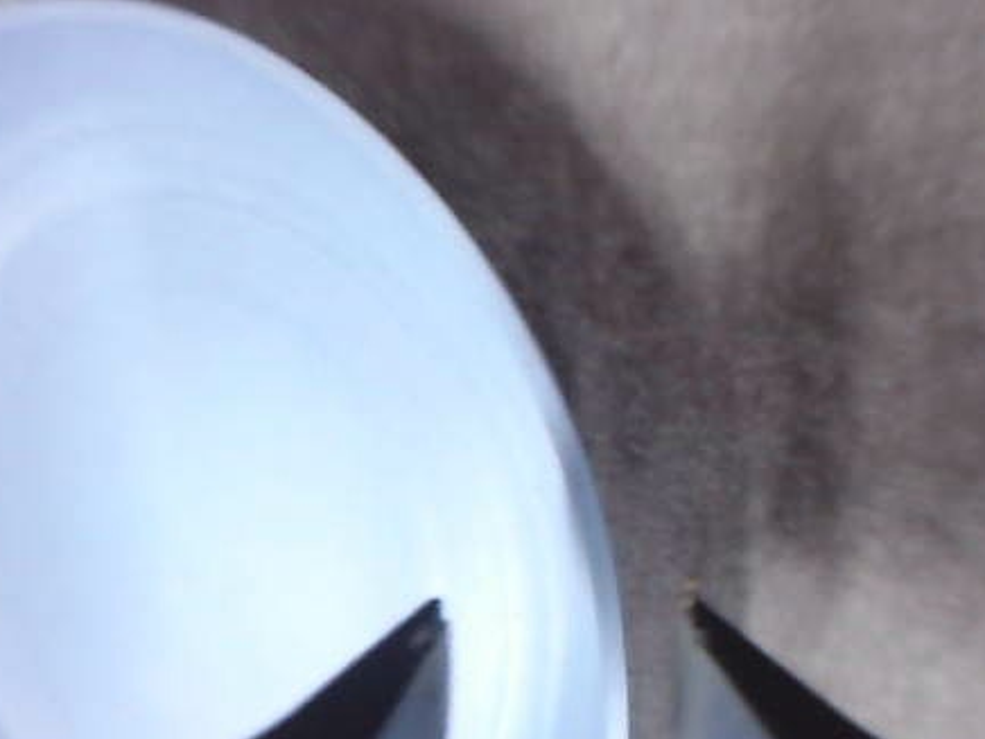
the plate at pixel x=190, y=398 alignment move from the gripper axis (centimetres; count right and up as positive)	(-6.9, 0.9)
forward TCP travel left to the plate at pixel x=190, y=398 (centimetres)	7.3
